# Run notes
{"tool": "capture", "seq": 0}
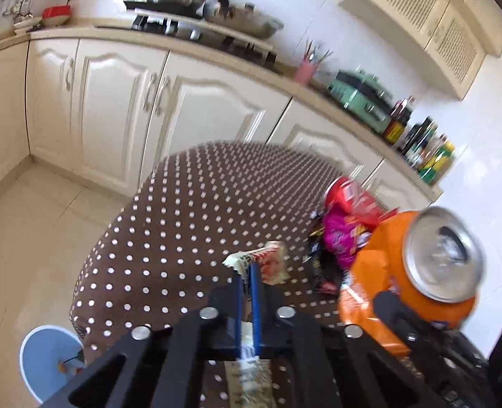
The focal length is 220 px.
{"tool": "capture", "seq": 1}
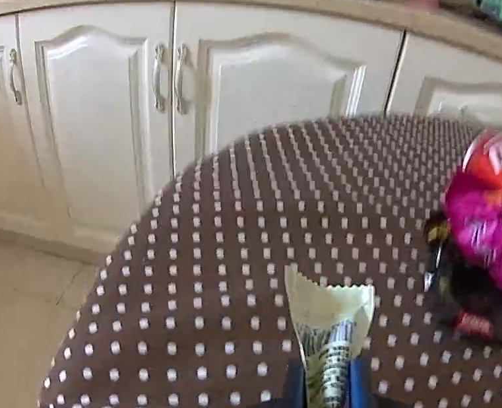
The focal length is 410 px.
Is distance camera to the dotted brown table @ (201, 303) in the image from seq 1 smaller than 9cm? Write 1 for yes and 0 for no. 0
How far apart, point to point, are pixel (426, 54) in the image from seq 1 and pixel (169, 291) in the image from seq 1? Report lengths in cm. 62.6cm.
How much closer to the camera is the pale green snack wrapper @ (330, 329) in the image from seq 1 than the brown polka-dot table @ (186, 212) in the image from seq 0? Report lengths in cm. 5.5cm.
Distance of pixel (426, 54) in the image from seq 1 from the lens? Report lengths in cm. 62.5cm.
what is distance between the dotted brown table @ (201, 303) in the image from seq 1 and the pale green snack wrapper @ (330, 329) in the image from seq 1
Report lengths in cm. 7.6cm.
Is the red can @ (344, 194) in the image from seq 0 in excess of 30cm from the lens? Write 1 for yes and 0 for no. 0
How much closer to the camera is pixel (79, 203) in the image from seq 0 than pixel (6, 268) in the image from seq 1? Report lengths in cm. 33.1cm.
